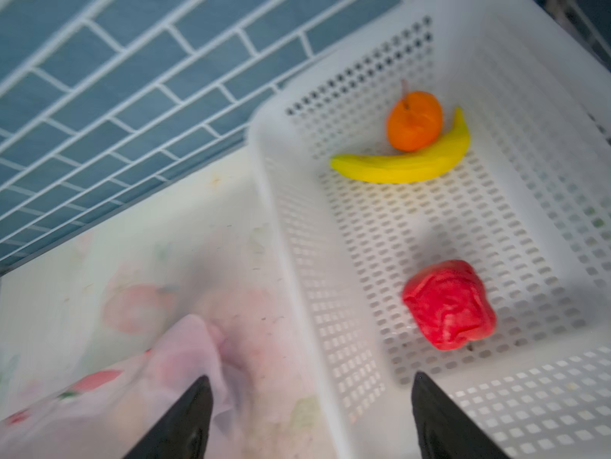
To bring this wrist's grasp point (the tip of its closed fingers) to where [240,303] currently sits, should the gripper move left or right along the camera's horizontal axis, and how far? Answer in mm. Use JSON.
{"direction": "left", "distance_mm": 92}

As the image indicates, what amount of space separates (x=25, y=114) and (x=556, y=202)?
608 millimetres

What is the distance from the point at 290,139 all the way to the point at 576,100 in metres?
0.252

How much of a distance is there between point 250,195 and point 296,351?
222 mm

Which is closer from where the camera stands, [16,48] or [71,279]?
[16,48]

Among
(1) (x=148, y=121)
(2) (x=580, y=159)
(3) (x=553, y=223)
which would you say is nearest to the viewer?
(2) (x=580, y=159)

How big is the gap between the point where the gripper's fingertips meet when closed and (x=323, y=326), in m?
0.134

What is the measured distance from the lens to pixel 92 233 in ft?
1.758

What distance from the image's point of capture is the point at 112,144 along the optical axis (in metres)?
0.408

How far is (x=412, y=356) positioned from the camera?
266 mm

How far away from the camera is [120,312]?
0.449 m

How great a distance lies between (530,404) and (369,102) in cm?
30.5

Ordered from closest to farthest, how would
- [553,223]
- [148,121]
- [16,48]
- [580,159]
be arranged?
1. [580,159]
2. [553,223]
3. [16,48]
4. [148,121]

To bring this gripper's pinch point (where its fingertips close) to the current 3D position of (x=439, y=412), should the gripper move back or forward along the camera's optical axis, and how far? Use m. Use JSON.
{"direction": "back", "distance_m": 0.021}

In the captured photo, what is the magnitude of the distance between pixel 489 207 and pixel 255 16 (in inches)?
12.80

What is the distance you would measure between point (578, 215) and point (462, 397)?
0.586ft

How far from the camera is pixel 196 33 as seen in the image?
301 mm

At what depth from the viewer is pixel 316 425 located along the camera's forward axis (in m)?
0.285

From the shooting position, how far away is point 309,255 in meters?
0.260

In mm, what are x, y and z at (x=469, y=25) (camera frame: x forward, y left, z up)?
(255, -159, 184)

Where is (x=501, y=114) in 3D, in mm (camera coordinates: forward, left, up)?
(260, -197, 108)

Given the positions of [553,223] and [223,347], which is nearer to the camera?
[553,223]

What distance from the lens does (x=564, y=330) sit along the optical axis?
0.744 feet

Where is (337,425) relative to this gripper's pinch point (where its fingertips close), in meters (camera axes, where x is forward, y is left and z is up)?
(0.093, -0.024, -0.081)

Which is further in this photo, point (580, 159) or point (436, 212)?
point (436, 212)

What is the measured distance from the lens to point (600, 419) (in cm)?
15.3

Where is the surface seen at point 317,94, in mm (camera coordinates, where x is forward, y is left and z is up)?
(290, -14, 139)
